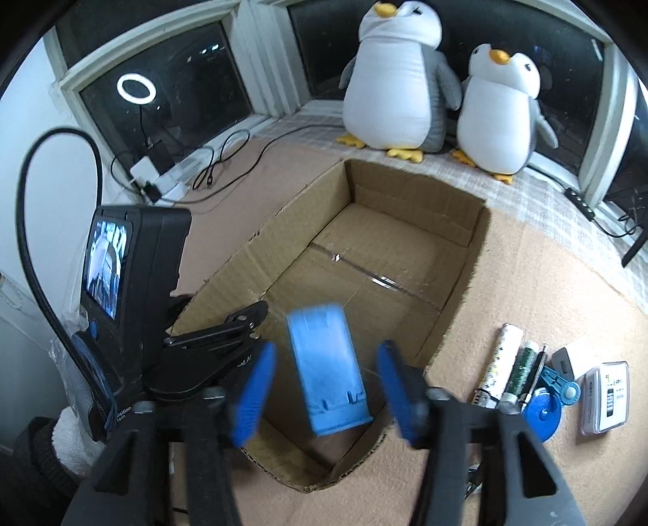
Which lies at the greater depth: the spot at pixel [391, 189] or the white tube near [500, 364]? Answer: the spot at pixel [391, 189]
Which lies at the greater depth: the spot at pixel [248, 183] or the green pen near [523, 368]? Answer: the spot at pixel [248, 183]
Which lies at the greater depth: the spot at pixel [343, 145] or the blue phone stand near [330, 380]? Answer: the spot at pixel [343, 145]
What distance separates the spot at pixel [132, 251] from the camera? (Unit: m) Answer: 0.078 metres
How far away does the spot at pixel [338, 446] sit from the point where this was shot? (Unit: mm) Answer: 159 millimetres
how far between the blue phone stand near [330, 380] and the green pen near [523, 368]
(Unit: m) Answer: 0.162 metres
